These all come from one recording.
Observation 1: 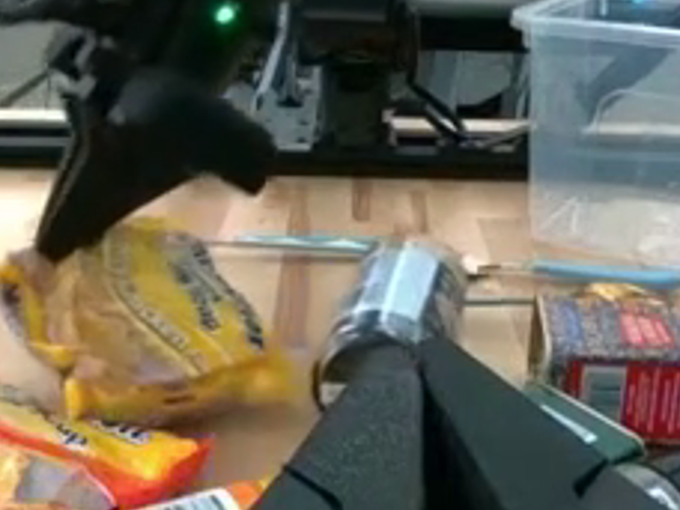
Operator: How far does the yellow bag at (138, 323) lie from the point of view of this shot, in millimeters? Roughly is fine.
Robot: 421mm
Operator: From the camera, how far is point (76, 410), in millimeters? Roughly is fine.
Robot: 396mm
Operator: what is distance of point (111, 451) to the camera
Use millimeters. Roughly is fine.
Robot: 371mm
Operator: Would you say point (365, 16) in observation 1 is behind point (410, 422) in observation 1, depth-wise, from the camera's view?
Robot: yep
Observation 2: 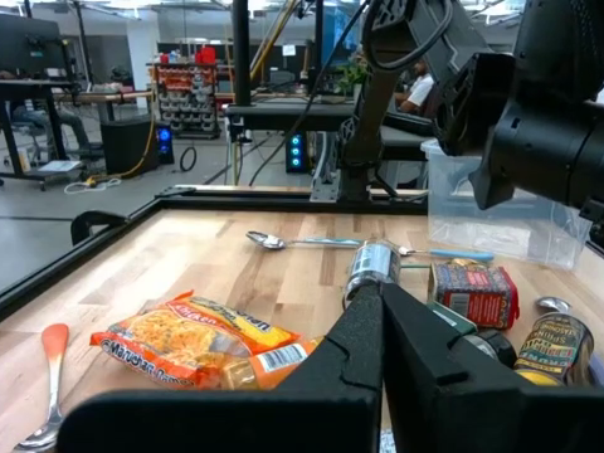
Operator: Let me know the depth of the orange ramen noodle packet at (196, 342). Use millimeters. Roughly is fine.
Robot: 335mm
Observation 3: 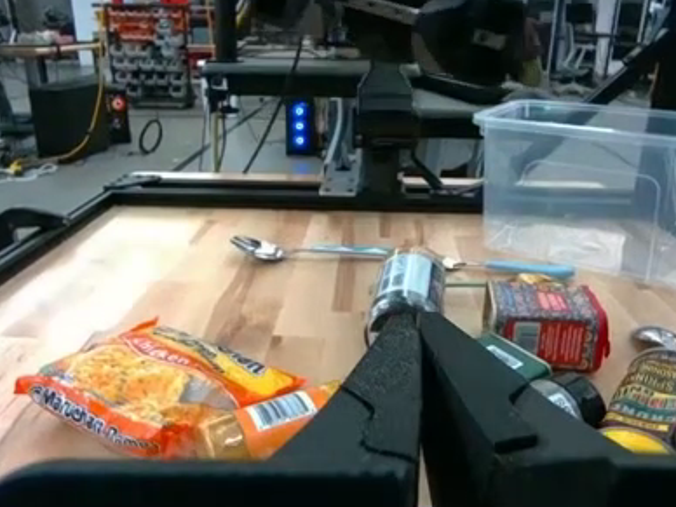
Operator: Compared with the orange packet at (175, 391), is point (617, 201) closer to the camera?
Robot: nope
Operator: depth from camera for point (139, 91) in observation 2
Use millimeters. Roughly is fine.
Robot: 4880mm
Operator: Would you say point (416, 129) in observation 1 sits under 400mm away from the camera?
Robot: nope
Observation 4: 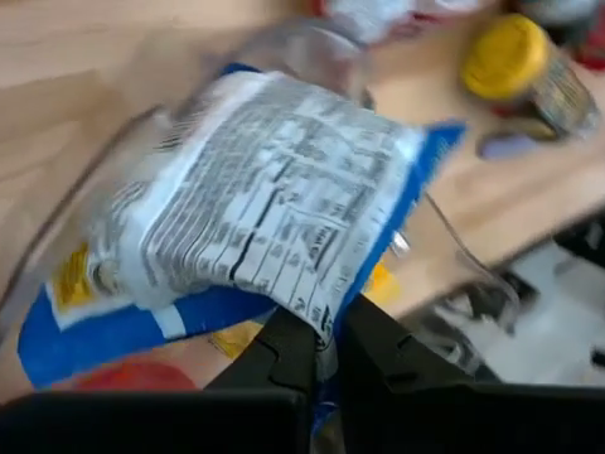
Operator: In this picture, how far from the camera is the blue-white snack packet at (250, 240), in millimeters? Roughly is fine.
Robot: 87mm
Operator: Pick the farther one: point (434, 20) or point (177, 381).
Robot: point (177, 381)
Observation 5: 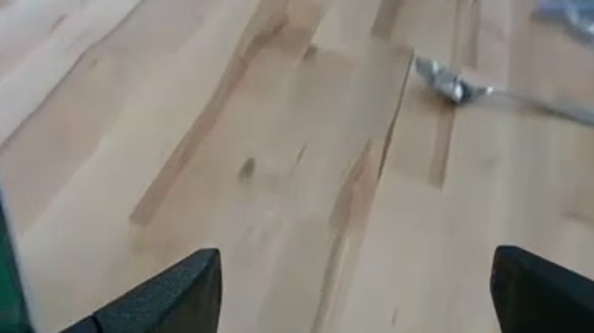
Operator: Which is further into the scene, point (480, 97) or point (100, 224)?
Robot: point (480, 97)
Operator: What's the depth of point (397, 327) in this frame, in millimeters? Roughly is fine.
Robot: 283mm
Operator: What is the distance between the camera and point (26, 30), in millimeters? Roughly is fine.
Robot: 400mm
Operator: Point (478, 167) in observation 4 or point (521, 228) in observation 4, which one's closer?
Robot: point (478, 167) in observation 4
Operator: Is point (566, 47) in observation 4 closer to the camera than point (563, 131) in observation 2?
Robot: nope
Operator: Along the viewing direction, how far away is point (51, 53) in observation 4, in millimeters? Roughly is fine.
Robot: 161mm
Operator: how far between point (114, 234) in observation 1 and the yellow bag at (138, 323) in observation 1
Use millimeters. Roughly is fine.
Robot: 51mm
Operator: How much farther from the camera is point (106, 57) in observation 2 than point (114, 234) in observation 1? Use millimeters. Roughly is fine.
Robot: 4644mm
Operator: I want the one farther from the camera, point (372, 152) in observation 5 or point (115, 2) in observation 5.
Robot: point (115, 2) in observation 5
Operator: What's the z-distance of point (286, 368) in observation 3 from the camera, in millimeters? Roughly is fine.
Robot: 424mm
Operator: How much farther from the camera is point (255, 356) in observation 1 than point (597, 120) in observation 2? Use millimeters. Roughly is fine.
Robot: 243mm
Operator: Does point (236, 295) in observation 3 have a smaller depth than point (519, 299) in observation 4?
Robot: nope
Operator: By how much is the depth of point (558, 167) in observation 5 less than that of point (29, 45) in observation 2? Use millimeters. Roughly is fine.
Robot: 3581mm
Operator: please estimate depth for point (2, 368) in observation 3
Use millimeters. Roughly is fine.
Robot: 423mm
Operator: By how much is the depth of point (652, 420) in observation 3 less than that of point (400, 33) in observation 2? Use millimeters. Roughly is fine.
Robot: 138mm
